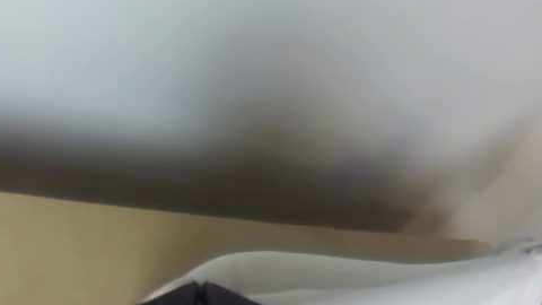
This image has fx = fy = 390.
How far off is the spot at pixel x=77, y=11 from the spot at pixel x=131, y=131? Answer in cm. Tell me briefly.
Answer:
Close to 17.6 cm.
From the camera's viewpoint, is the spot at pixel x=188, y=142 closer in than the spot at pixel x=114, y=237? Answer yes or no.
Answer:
No
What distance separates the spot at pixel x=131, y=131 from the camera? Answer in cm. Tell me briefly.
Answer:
The spot at pixel x=131, y=131 sits about 47.1 cm away.
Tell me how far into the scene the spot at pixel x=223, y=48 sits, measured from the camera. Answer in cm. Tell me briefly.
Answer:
Maybe 44.1 cm.
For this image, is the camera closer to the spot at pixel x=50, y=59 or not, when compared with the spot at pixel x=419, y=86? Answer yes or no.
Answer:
Yes
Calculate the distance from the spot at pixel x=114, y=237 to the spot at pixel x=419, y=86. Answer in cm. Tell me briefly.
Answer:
Looks like 54.6 cm.
